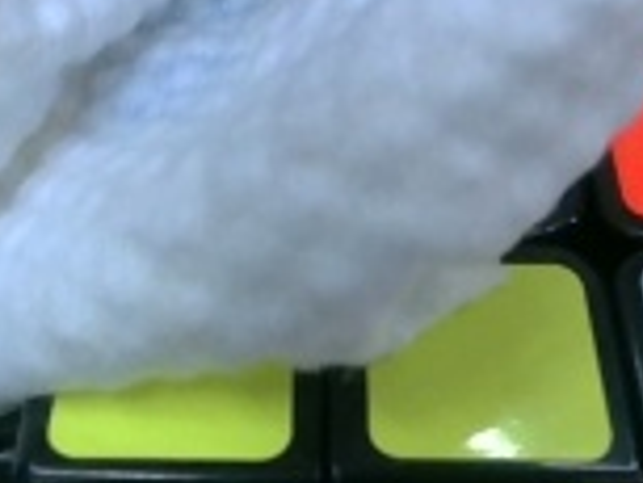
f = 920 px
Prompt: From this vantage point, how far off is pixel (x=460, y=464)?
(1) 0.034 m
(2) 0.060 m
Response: (2)

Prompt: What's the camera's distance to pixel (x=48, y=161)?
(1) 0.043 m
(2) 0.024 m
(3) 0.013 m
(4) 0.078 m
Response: (4)

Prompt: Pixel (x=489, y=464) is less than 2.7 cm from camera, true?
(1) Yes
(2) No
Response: (2)

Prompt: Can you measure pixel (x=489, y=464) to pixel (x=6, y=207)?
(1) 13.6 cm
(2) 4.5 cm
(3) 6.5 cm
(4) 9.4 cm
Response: (2)

